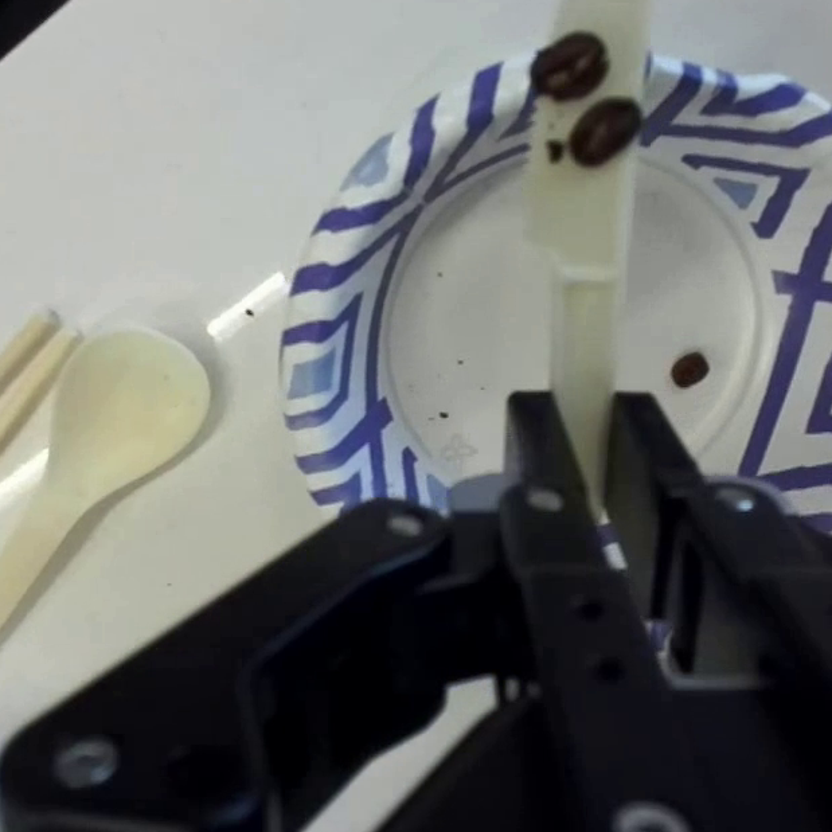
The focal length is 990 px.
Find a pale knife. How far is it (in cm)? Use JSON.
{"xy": [579, 210], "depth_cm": 16.0}
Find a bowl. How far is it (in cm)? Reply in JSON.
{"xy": [339, 277], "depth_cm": 21.7}
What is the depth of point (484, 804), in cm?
8.2
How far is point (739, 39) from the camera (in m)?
0.239
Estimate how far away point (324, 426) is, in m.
0.228
